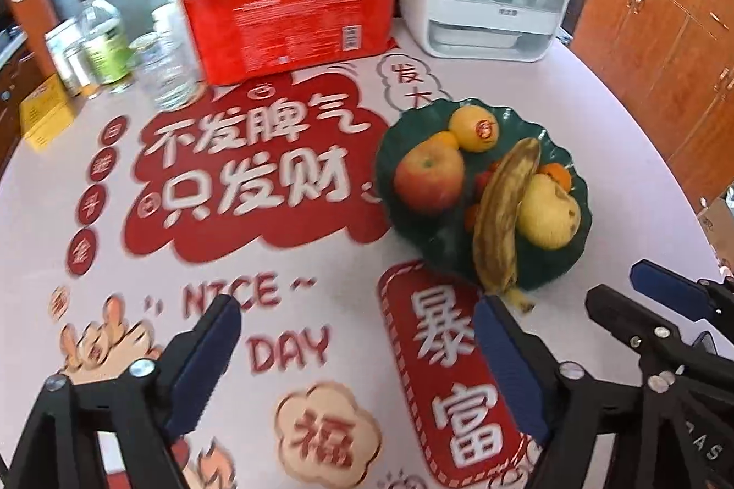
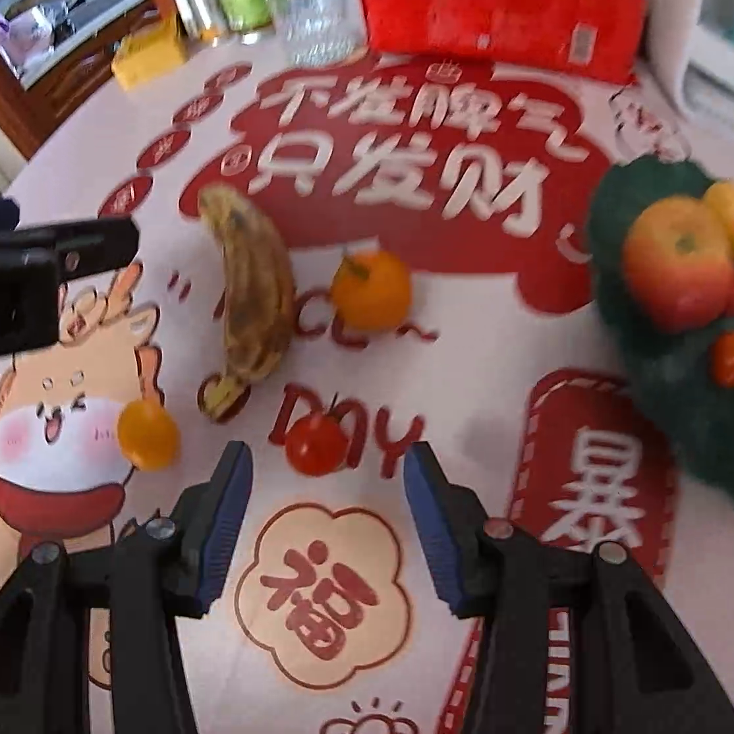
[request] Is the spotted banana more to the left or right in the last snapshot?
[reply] left
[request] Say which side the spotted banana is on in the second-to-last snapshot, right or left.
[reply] right
